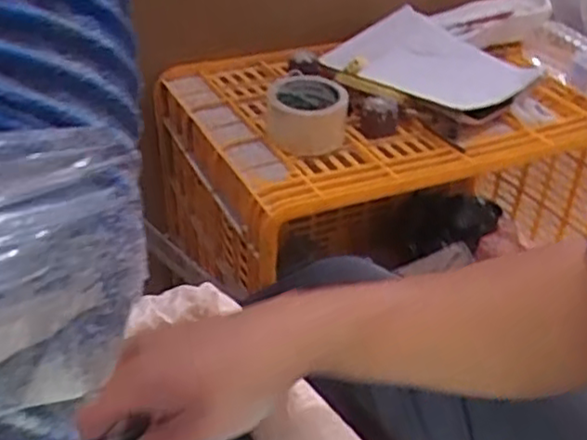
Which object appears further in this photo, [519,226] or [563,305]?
[519,226]

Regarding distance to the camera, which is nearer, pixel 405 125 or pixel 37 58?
pixel 37 58

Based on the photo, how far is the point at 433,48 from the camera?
1043 mm

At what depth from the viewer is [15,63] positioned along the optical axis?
6.85 inches

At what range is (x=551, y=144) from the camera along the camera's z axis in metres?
0.831

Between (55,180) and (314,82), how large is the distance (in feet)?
2.280

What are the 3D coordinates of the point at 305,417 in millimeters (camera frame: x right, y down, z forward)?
(8, 143, 493)

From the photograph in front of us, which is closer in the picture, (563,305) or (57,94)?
(57,94)

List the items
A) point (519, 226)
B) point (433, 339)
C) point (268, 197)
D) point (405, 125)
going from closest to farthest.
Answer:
1. point (433, 339)
2. point (268, 197)
3. point (405, 125)
4. point (519, 226)

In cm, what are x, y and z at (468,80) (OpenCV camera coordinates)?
(27.5, -22.0, 106.1)

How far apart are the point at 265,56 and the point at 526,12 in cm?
42.2

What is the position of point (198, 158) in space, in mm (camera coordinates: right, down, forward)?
(-128, -83, 908)

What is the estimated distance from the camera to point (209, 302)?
21.40 inches

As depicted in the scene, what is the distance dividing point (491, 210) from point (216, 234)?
0.585 meters

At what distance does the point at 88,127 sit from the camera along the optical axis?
0.184 m

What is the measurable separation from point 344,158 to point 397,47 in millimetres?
283

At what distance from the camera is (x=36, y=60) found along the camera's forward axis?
177mm

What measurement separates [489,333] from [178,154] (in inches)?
26.54

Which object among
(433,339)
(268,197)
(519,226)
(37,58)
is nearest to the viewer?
(37,58)

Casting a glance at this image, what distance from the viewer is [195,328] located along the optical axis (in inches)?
15.54

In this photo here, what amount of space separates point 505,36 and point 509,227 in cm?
36.9

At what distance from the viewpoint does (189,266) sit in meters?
0.912

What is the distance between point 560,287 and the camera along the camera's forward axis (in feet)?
1.361
